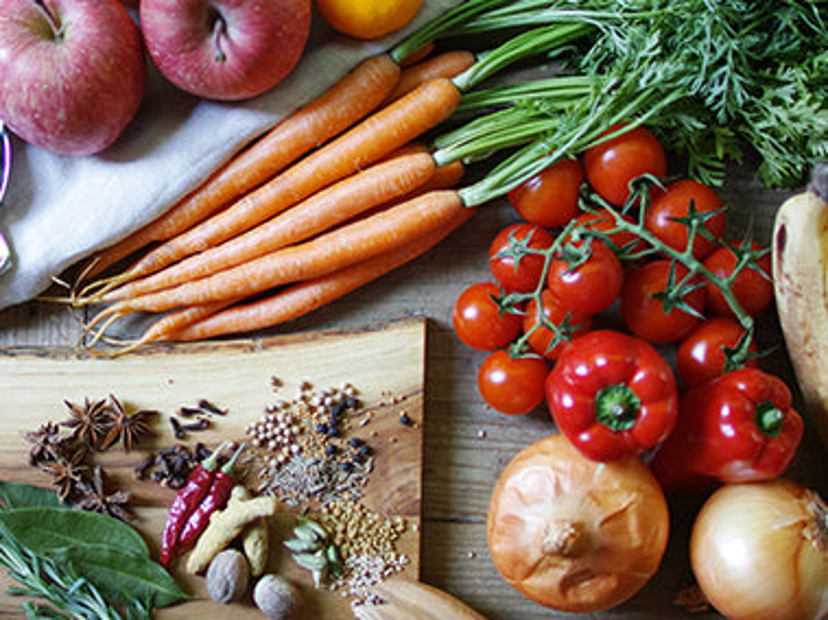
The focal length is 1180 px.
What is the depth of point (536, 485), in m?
0.557
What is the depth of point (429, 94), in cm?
58.8
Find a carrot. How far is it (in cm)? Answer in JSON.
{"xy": [311, 171], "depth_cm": 60.5}
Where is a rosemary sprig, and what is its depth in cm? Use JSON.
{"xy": [64, 592], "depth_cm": 58.2}
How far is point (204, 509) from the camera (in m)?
0.589
